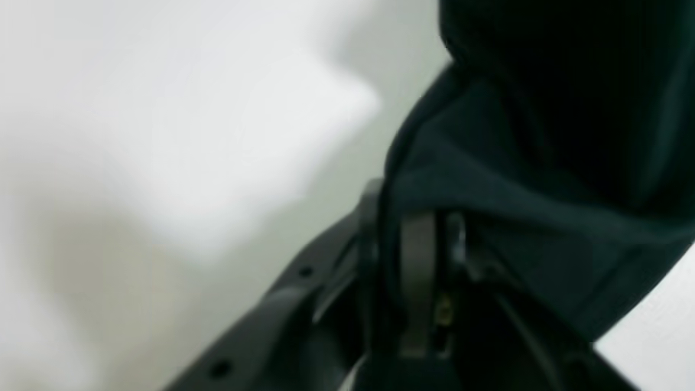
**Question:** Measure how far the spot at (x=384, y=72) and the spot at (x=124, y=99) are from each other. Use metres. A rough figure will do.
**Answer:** Around 0.12 m, point to point.

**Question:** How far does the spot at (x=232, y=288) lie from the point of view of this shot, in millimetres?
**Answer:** Around 175 mm.

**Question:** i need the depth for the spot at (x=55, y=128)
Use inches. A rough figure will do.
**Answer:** Maybe 8 in.

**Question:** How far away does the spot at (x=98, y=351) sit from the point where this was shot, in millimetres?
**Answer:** About 174 mm from the camera.

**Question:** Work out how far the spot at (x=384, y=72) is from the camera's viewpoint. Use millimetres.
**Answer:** Around 202 mm.

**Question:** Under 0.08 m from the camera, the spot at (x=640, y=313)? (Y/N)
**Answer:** N.

